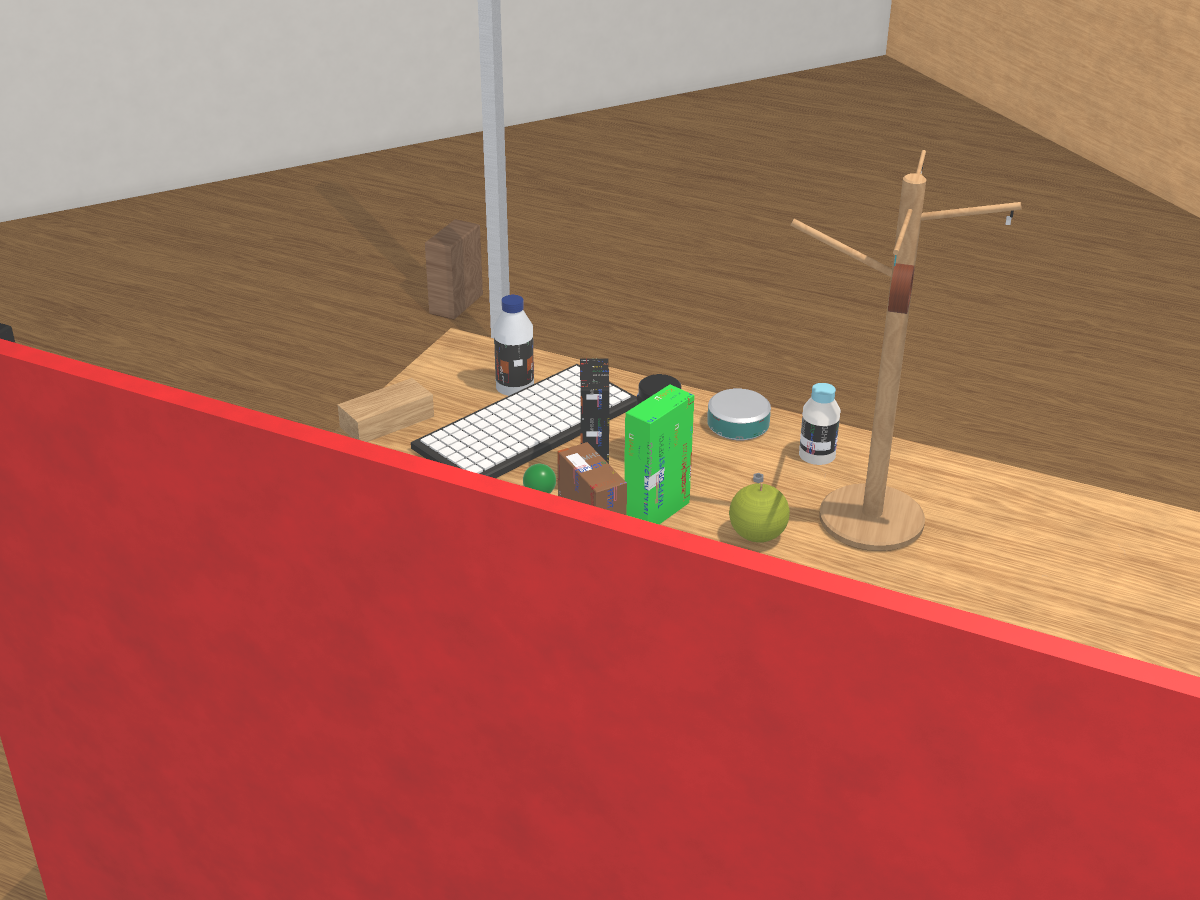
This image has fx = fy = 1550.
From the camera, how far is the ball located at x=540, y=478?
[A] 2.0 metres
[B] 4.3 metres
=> [A] 2.0 metres
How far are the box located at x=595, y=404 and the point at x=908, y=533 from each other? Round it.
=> 0.4 metres
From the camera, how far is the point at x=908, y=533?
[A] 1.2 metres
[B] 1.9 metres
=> [B] 1.9 metres
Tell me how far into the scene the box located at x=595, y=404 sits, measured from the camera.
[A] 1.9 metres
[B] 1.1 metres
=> [A] 1.9 metres
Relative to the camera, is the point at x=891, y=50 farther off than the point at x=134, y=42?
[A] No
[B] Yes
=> [B] Yes
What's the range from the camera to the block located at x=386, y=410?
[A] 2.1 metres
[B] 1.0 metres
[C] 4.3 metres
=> [A] 2.1 metres
